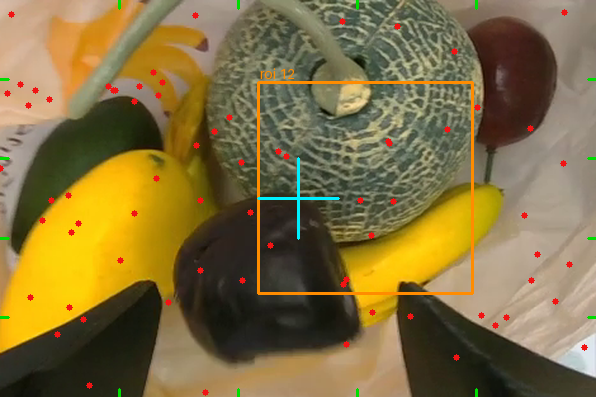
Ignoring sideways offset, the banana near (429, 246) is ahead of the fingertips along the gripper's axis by 5.2 cm.
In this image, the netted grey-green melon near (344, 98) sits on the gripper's right.
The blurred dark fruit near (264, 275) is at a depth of 11.8 cm.
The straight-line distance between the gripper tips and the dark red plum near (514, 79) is 16.3 cm.
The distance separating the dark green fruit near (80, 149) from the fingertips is 13.4 cm.
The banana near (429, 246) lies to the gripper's right.
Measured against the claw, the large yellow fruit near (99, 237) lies left.
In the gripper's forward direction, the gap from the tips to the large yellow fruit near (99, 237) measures 3.4 cm.
